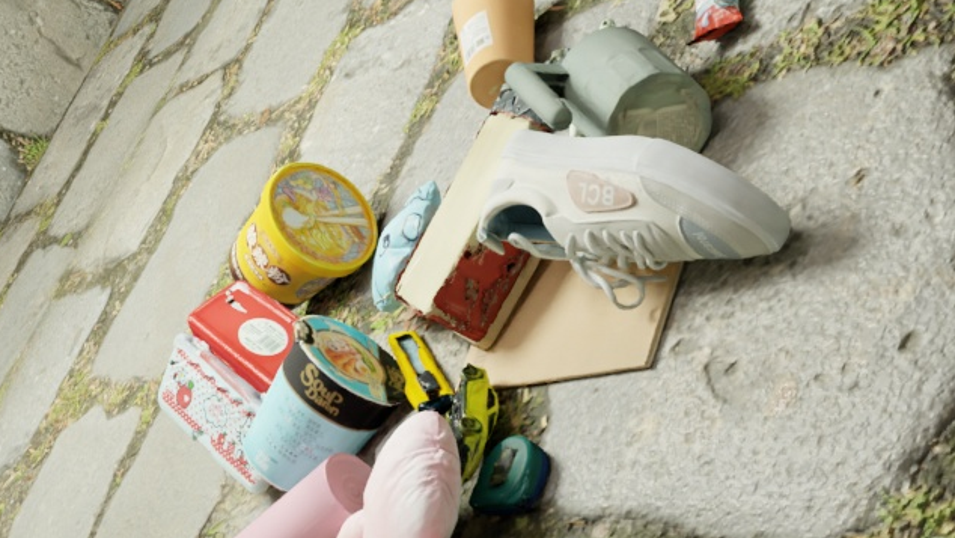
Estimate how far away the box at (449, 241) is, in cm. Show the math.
Edge pixels: (533, 124), (427, 320)
Physical size ≈ 16.9 cm
Apparent size = √((533 − 427)² + (320 − 124)²) = 223 px
Focal length ≈ 1380 px
Depth = focal length × physical size / apparent size = 1380 × 16.9 / 223 = 104.6 cm
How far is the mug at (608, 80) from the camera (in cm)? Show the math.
Edge pixels: (505, 72), (710, 99)
Physical size ≈ 14.8 cm
Apparent size = √((710 − 505)² + (99 − 72)²) = 207 px
Depth = focal length × physical size / apparent size = 1380 × 14.8 / 207 = 98.7 cm
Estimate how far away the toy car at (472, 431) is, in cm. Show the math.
Edge pixels: (479, 367), (468, 483)
Physical size ≈ 8.2 cm
Apparent size = √((479 − 468)² + (483 − 367)²) = 117 px
Depth = focal length × physical size / apparent size = 1380 × 8.2 / 117 = 96.7 cm
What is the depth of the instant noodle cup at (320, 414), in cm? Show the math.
Edge pixels: (358, 330), (284, 492)
Physical size ≈ 14.5 cm
Apparent size = √((358 − 284)² + (492 − 330)²) = 178 px
Depth = focal length × physical size / apparent size = 1380 × 14.5 / 178 = 112.4 cm
